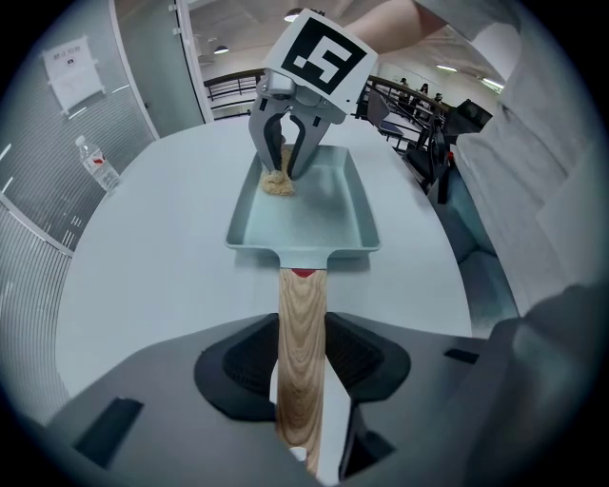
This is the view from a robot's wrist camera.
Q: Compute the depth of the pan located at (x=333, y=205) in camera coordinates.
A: Looking through the camera, the pan located at (x=333, y=205) is about 7.9 inches away.
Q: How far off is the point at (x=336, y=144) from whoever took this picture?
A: The depth of the point at (x=336, y=144) is 11.4 inches.
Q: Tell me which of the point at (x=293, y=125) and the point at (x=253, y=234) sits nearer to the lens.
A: Looking at the point at (x=293, y=125) and the point at (x=253, y=234), the camera sits closer to the point at (x=253, y=234).
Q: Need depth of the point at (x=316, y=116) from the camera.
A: Relative to the camera, the point at (x=316, y=116) sits at a depth of 5.4 inches.
